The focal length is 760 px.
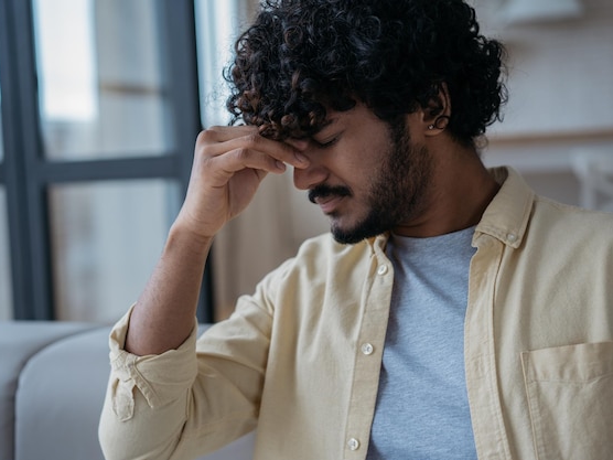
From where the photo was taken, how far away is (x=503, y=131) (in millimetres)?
4577

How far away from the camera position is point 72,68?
265 centimetres

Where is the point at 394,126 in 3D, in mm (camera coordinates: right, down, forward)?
(132, -156, 1142)

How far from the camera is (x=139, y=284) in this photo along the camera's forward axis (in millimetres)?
2936

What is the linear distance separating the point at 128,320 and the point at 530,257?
0.61 metres

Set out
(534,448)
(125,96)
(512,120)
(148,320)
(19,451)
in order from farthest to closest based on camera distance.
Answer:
1. (512,120)
2. (125,96)
3. (19,451)
4. (148,320)
5. (534,448)

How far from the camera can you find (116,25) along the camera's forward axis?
2675 mm

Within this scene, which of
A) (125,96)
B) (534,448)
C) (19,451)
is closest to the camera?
(534,448)

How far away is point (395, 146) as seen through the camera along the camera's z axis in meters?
1.15

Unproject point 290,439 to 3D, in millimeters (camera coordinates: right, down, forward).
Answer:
(-24, 318, 1155)

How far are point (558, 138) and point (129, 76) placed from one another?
2518 mm

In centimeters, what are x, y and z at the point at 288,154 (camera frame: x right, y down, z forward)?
(-3, -11, 111)

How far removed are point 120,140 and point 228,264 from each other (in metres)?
1.36

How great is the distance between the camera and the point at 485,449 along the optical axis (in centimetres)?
99

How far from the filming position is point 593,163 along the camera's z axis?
12.8ft

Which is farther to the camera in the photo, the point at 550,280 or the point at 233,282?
the point at 233,282

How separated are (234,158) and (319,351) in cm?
32

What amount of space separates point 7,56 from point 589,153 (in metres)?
2.88

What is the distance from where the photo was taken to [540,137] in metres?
4.20

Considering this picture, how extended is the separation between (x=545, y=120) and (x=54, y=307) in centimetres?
374

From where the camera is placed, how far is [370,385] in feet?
3.61

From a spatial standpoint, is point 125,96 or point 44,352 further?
point 125,96

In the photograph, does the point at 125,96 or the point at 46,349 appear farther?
the point at 125,96
